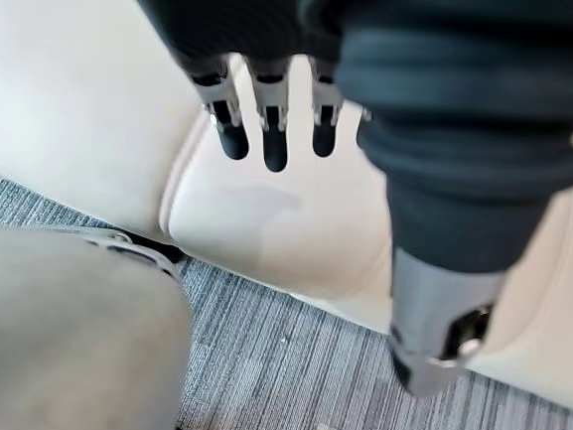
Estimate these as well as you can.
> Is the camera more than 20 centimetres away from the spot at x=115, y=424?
no
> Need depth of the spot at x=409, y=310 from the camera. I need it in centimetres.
7.7 centimetres
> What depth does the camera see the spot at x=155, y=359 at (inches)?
5.0 inches
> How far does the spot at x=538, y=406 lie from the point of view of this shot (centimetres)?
69.7 centimetres
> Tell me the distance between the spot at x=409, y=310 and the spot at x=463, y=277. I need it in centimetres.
1.7 centimetres
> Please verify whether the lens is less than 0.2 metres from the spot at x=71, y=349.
yes
